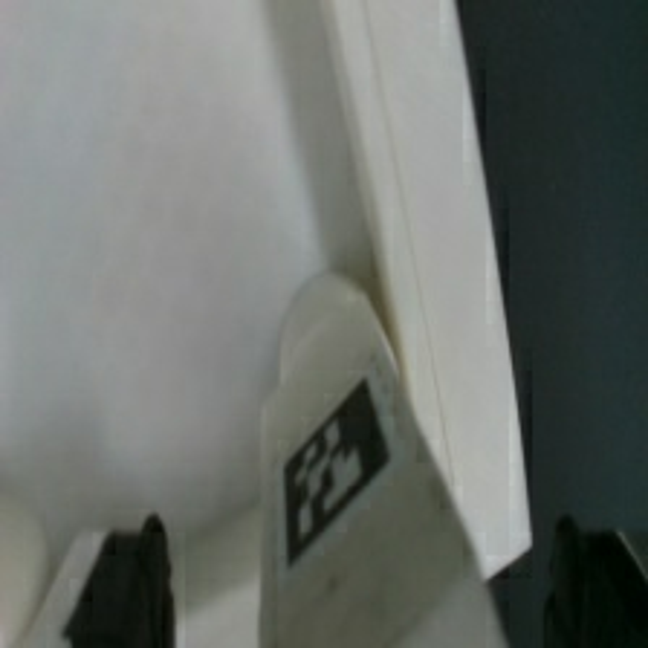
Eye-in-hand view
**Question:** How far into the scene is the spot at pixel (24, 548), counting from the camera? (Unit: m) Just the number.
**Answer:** 0.142

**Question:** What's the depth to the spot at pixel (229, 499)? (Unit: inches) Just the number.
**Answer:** 6.2

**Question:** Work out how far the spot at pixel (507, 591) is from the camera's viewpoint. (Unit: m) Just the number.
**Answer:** 0.177

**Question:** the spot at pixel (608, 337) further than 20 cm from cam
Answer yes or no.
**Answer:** no

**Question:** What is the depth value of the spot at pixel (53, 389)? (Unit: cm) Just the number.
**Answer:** 14.4

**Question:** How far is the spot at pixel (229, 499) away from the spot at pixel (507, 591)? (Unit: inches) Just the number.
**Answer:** 4.2

